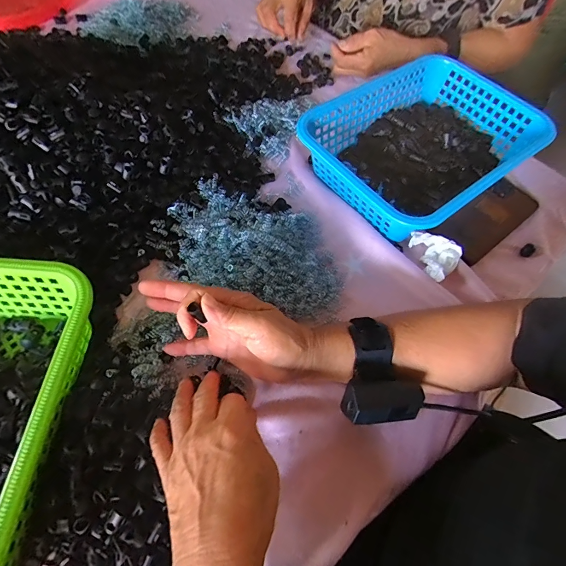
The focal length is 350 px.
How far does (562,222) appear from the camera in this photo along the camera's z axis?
488 millimetres

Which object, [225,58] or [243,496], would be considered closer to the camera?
[243,496]

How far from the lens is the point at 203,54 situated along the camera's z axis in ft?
1.975

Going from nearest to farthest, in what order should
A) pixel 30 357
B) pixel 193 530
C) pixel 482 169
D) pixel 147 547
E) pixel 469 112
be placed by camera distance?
pixel 193 530, pixel 147 547, pixel 30 357, pixel 482 169, pixel 469 112

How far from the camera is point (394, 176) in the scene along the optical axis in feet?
1.609

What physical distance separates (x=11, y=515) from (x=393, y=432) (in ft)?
0.986

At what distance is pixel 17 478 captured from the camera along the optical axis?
24.8 centimetres

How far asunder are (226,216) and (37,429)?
0.927 ft

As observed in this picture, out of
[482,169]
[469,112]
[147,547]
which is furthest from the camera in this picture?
[469,112]

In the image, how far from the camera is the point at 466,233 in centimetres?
45.8

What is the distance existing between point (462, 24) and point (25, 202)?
2.509 feet

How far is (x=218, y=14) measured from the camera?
709mm

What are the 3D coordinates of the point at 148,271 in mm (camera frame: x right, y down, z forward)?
(-160, -14, 426)

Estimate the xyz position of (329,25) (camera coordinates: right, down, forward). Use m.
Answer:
(0.097, -0.532, 0.726)

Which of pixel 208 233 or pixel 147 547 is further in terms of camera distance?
pixel 208 233

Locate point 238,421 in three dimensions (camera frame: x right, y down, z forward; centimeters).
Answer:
(-3.4, 10.6, 27.5)

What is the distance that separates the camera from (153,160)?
427mm

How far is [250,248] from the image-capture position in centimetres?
40.5

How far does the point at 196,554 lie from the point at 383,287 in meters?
0.313

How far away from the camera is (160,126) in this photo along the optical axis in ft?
1.435

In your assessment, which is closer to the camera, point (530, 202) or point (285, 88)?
point (530, 202)

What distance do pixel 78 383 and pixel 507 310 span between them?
0.414 metres

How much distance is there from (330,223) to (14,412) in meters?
0.376
